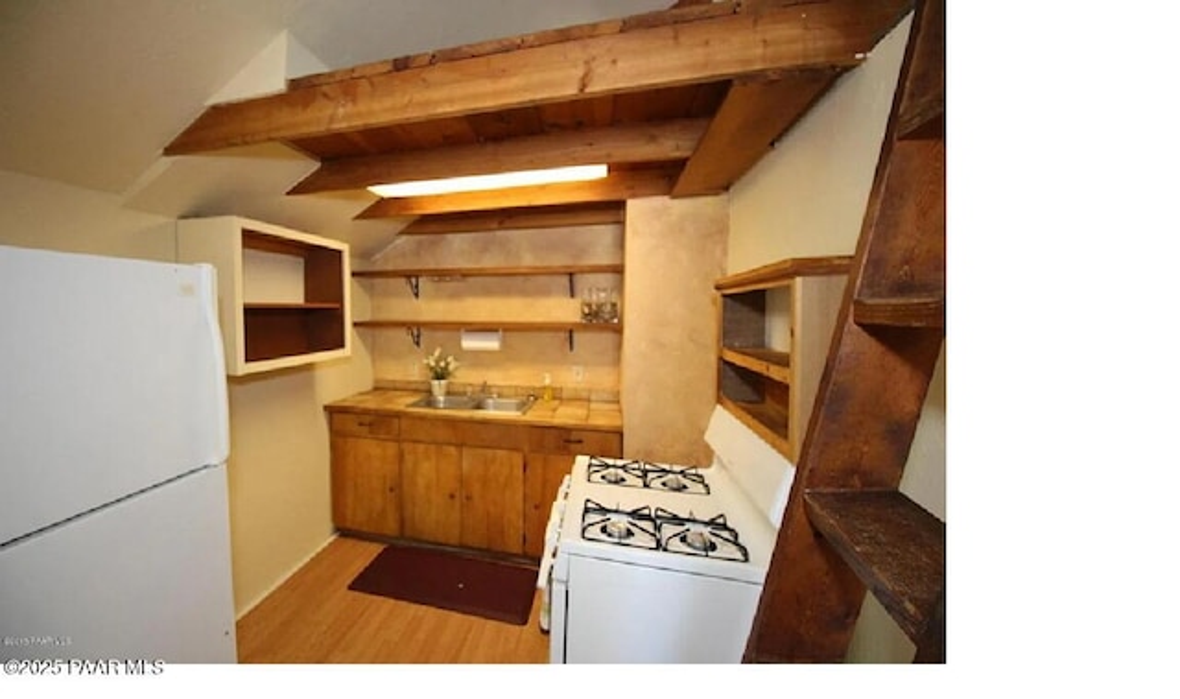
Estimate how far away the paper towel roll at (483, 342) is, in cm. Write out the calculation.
Edge pixels: (460, 341), (502, 341)
Physical size: about 30.8 cm
Size in pixels = 502 - 460 = 42 px
Focal length: about 380 px
Distance from the camera = focal length * physical size / size in pixels = 380 * 30.8 / 42 = 278.7 cm
